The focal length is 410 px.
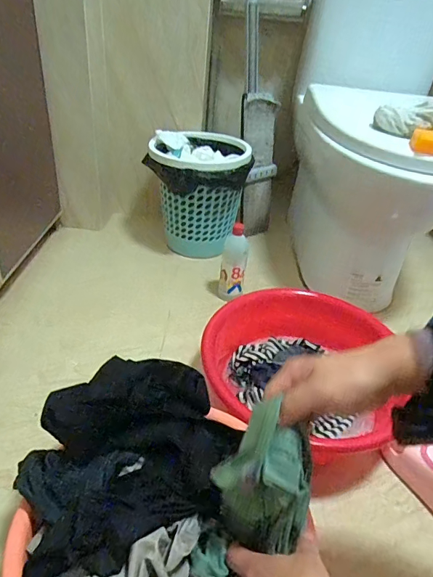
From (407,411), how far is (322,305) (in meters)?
0.465

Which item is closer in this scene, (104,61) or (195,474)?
(195,474)

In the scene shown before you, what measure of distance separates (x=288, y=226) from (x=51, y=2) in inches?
32.57

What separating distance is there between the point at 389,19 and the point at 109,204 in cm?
89.7

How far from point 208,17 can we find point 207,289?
70.1 cm

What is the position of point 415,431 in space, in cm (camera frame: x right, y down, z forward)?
(18.1, 13.0, 37.5)

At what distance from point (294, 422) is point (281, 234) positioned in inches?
37.92

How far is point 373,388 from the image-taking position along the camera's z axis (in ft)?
1.186

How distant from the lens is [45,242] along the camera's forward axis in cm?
112.7

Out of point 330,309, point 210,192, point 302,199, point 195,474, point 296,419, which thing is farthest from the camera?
point 302,199

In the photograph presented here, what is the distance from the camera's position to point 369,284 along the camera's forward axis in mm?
976

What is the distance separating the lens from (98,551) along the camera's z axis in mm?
404

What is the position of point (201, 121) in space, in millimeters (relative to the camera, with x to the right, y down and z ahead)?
(-44, -492, 1196)

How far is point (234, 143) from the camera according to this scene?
1123 millimetres

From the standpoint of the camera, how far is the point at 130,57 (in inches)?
41.31

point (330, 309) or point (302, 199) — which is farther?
point (302, 199)

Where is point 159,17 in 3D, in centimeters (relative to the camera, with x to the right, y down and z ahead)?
(-14.2, -67.9, 101.1)

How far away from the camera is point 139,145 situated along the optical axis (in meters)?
1.184

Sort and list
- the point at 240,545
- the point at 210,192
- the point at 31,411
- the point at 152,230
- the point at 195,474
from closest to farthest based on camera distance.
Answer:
the point at 240,545 → the point at 195,474 → the point at 31,411 → the point at 210,192 → the point at 152,230

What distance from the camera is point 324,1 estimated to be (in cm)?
105.8

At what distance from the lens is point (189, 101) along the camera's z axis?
115.5cm

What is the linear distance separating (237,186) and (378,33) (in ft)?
1.969
